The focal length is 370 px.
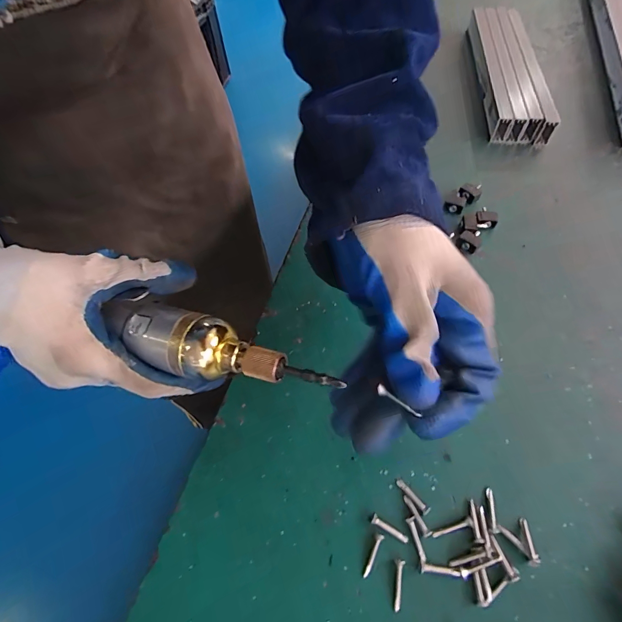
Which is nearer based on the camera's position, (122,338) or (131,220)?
(122,338)

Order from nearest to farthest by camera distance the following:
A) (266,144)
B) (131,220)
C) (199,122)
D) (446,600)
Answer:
1. (446,600)
2. (199,122)
3. (131,220)
4. (266,144)

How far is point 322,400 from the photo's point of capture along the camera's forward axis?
271 mm

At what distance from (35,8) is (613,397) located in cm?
40.4

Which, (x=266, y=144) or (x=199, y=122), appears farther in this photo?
(x=266, y=144)

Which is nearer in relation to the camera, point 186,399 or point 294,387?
point 294,387

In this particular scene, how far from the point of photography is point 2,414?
1.23 metres

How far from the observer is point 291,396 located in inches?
10.90

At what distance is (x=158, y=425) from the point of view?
5.488 ft

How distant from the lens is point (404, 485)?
24.0cm

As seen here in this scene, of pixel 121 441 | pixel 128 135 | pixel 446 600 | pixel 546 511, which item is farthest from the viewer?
pixel 121 441

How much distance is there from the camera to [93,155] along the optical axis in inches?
13.43

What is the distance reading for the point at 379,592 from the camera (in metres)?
0.21

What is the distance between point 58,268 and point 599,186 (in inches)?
19.10

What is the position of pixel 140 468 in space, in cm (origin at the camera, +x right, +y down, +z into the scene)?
(-74.1, 68.4, 159.0)

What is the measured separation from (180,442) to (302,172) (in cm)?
170.9

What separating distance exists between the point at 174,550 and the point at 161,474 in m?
1.65

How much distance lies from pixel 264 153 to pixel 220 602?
0.77 m

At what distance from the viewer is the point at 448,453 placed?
0.25m

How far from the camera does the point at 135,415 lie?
1.65 meters

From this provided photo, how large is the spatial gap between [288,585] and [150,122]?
0.40m

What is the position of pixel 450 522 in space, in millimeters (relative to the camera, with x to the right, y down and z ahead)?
(87, 131, 228)

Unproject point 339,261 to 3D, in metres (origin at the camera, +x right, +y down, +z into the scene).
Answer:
(0.018, -0.030, 0.224)
